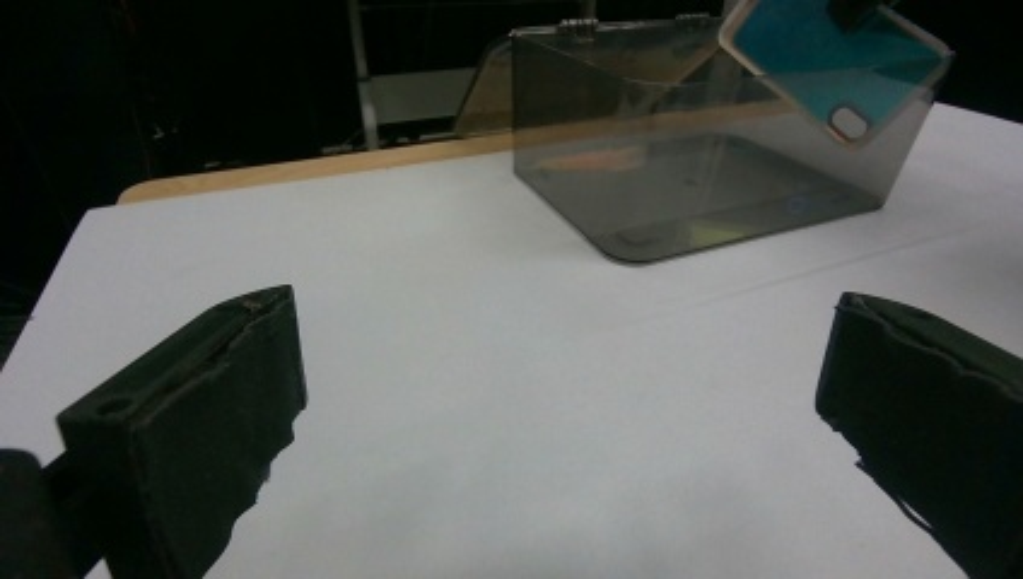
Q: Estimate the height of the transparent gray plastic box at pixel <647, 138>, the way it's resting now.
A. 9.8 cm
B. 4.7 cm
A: A
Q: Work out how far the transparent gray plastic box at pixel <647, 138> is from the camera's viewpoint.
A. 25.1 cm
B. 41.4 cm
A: A
